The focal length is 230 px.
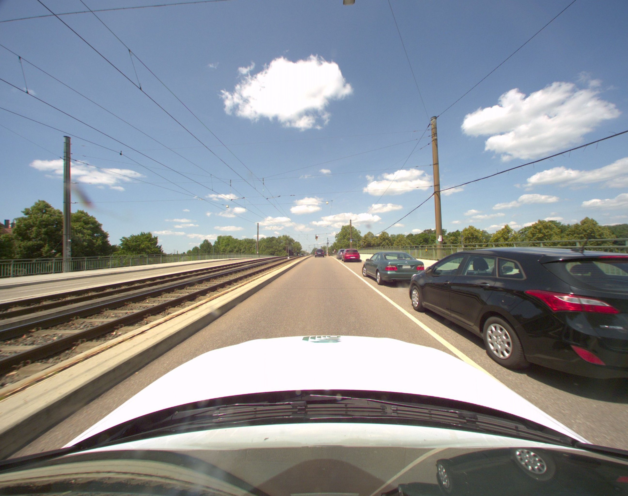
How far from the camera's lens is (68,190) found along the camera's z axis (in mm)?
19772

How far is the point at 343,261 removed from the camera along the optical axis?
26931 mm

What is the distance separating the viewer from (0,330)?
422 cm

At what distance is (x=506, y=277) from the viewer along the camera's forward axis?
3.05 m

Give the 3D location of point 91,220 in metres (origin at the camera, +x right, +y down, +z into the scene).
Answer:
(-55.66, -6.34, 57.59)

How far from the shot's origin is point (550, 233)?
2699 inches

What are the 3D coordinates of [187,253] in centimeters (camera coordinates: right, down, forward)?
(-2032, 114, 3649)

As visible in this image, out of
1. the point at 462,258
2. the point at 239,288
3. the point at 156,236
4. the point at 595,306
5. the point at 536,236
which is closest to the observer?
the point at 595,306

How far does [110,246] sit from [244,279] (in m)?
70.7

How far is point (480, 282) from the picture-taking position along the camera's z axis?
3420 mm

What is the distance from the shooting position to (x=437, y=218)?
18.6 meters

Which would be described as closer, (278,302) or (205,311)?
(205,311)

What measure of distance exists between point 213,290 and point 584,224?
95652mm

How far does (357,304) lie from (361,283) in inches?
148

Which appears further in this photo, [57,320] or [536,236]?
[536,236]

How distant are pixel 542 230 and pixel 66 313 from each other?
315 feet

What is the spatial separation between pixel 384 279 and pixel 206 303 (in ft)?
20.3

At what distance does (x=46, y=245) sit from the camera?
37.1 m

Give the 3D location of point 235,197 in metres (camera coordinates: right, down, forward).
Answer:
(-6.85, -3.96, 19.33)

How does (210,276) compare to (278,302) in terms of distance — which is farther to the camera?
(210,276)

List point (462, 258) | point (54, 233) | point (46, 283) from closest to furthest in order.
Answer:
point (462, 258) < point (46, 283) < point (54, 233)

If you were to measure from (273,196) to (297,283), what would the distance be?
11.0 meters

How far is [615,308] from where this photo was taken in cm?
223
